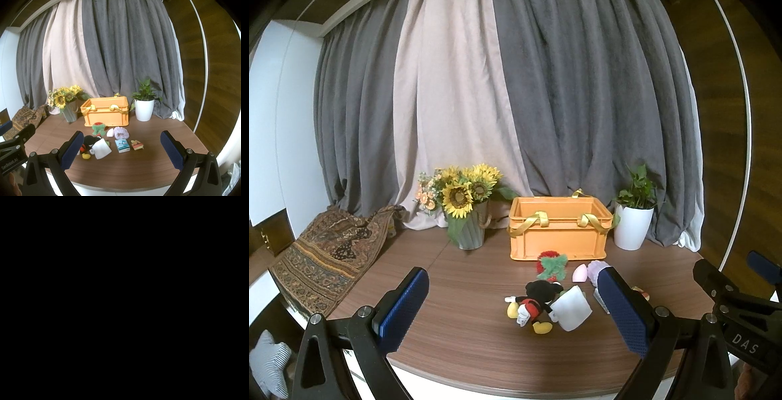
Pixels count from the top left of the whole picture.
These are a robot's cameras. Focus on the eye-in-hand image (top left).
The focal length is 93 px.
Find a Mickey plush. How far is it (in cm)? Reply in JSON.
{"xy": [88, 141], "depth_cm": 39.8}
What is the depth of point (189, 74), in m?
0.464
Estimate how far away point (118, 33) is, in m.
0.554
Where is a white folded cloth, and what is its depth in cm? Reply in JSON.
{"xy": [102, 148], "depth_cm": 37.5}
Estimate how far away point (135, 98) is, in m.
0.589
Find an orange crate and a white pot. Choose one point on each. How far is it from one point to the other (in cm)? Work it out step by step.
Orange crate: at (106, 114), depth ~ 54.6 cm
White pot: at (144, 105), depth ~ 56.8 cm
Difference in the image plane ~ 23.9 cm
Depth difference = 56.8 - 54.6 = 2.2 cm
Total distance = sqrt(difference in the image plane**2 + depth difference**2) = sqrt(23.9**2 + 2.2**2) = 24.0 cm
